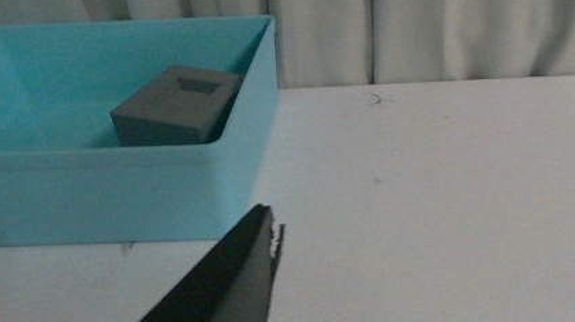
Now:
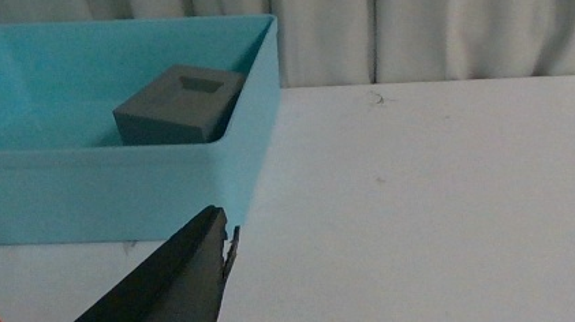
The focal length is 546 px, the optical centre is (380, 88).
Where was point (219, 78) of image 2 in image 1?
[216, 79]
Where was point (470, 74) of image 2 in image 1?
[468, 74]
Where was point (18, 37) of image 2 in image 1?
[15, 39]
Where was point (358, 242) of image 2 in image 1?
[356, 243]
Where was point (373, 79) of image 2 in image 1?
[371, 80]
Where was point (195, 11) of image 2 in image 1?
[193, 12]
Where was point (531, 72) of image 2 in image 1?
[529, 73]
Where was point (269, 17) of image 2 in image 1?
[267, 18]
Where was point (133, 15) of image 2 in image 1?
[130, 16]
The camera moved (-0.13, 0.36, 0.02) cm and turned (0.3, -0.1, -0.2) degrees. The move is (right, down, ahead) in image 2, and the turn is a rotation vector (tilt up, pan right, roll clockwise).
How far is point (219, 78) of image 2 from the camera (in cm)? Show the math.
In image 1: (216, 79)
Lens distortion: small
Without the rotation = (216, 79) rotated by (-0.3, 0.1, 0.2) degrees = (217, 81)
Parallax in y = 81 - 78 = 3 px, too small to triangulate
Depth ≈ 49.2 cm
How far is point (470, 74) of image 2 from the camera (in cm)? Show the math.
In image 1: (468, 74)
Lens distortion: small
Without the rotation = (468, 74) rotated by (-0.3, 0.1, 0.2) degrees = (469, 77)
Parallax in y = 77 - 74 = 3 px, too small to triangulate
Depth ≈ 63.8 cm
